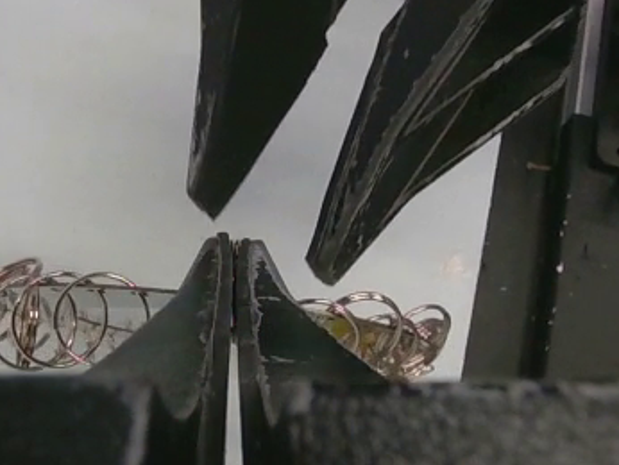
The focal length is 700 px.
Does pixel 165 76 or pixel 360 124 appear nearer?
pixel 360 124

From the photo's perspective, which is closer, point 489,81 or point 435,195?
point 489,81

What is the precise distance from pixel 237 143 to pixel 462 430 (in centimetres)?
14.2

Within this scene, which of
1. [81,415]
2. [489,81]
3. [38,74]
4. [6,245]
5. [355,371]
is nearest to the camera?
[81,415]

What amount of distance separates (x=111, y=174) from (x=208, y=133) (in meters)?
0.258

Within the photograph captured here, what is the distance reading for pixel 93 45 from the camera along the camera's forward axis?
425 millimetres

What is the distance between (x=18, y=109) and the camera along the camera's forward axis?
16.10 inches

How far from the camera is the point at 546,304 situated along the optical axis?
0.405 meters

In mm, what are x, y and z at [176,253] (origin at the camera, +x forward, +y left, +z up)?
(394, 76, -11)

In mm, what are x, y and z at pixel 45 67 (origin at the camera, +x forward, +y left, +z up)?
(418, 165, 103)

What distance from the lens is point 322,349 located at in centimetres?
9.2

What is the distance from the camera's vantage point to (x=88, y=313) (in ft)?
1.246

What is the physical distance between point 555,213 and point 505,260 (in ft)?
0.137

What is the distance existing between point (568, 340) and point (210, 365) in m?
0.348

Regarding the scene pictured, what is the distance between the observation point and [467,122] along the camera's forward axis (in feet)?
0.564

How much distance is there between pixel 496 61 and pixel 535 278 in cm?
28.1

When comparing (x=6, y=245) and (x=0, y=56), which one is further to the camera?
(x=0, y=56)

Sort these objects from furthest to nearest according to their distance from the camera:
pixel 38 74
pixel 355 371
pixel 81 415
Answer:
pixel 38 74, pixel 355 371, pixel 81 415

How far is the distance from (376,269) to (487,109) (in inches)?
9.28

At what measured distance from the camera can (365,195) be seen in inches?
5.91

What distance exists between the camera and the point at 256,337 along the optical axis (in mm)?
95

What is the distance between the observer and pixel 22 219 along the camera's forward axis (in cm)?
39.1

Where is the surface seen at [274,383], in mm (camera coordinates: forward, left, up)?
(79, 4, -17)
